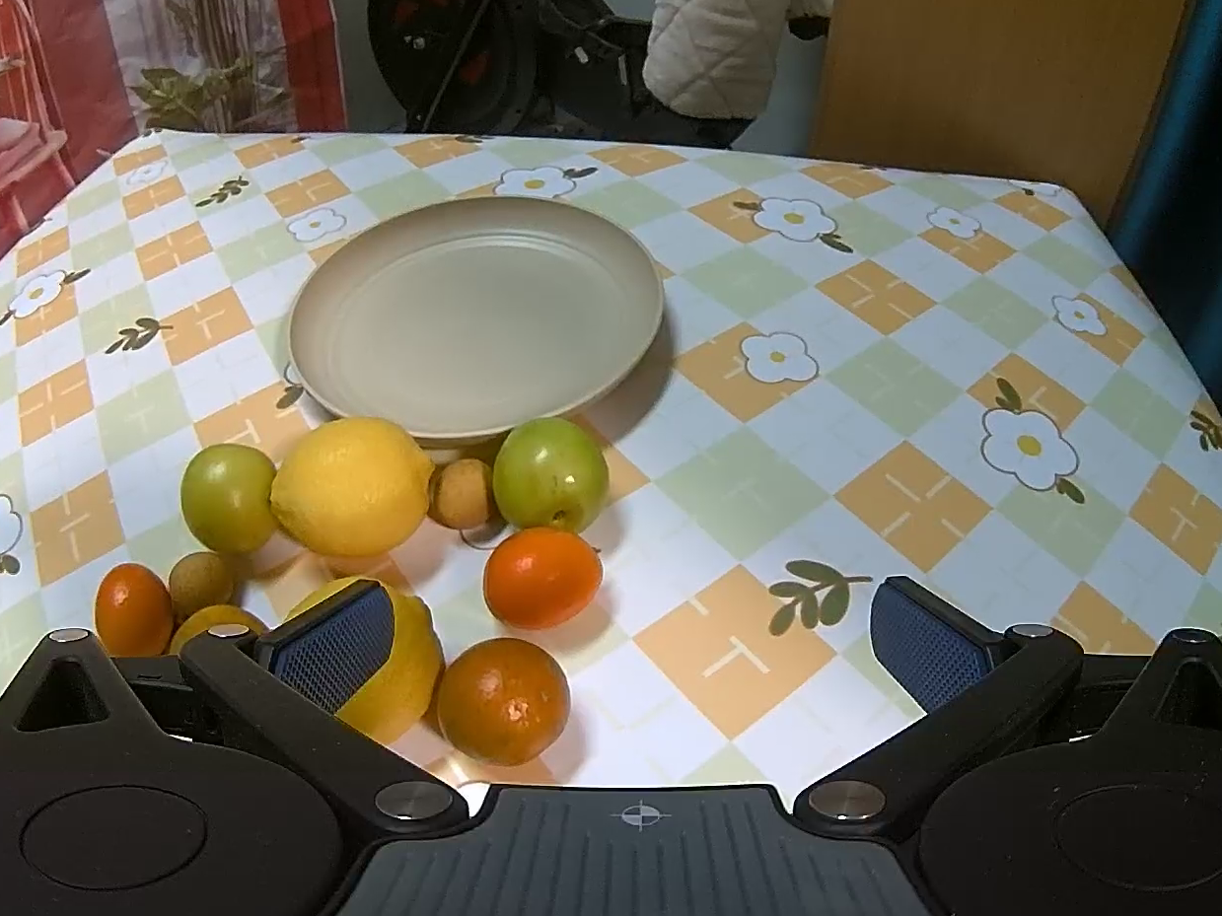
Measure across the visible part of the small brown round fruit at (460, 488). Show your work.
Actual size ≈ 2.9 cm
Edges: (460, 459), (460, 530)
Apparent size = 530 − 459 = 71 px
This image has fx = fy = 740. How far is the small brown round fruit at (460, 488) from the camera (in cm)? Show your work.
Distance = focal length × actual size / apparent size = 740 × 2.9 / 71 = 30.2 cm
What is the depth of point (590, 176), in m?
0.517
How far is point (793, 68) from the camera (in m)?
1.189
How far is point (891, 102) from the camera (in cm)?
63.1
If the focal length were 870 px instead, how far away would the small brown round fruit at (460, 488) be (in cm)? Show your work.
Distance = focal length × actual size / apparent size = 870 × 2.9 / 71 = 35.5 cm
